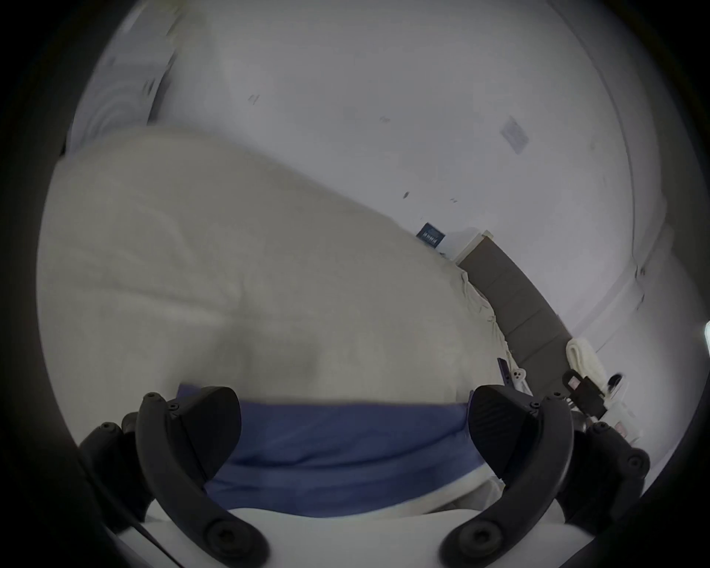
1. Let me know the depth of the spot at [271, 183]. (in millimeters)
Approximately 616 millimeters.
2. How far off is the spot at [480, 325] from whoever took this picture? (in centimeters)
Maybe 78.6 centimeters.
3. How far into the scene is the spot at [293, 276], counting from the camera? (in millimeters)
About 385 millimeters from the camera.
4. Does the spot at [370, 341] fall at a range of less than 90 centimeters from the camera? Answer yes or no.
yes
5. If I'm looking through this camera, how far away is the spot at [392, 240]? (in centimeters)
Close to 88.4 centimeters.
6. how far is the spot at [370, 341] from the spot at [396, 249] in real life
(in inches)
Approximately 20.4 inches.
